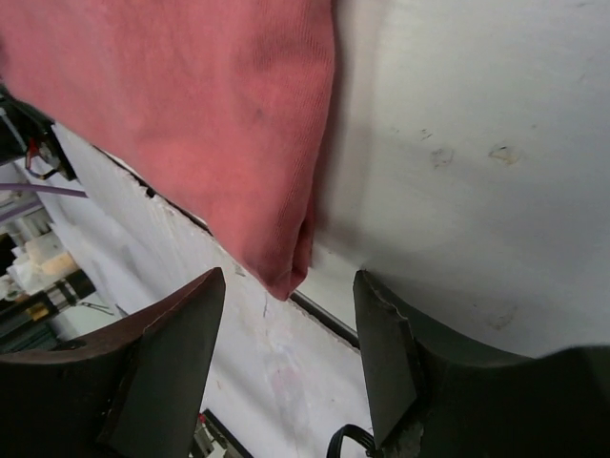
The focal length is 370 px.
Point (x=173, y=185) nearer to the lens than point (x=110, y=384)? no
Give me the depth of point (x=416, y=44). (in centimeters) 8.7
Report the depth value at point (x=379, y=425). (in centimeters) 10.3
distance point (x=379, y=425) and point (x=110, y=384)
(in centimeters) 7.4
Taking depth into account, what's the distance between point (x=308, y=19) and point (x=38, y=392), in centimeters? 9.4
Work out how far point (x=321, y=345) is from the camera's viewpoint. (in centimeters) 20.2
